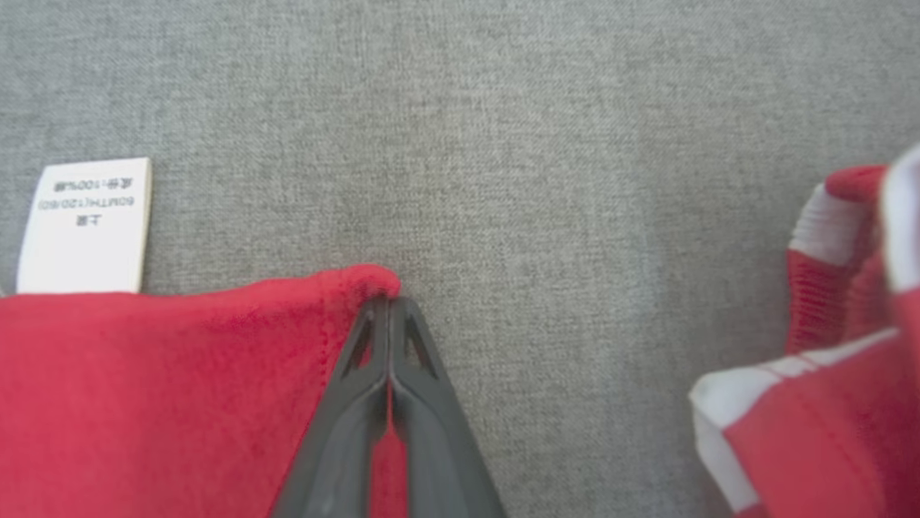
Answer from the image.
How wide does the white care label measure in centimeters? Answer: 2.8 cm.
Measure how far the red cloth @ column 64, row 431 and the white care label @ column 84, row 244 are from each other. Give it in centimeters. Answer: 4.2 cm.
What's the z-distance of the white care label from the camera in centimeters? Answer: 9.8 cm.
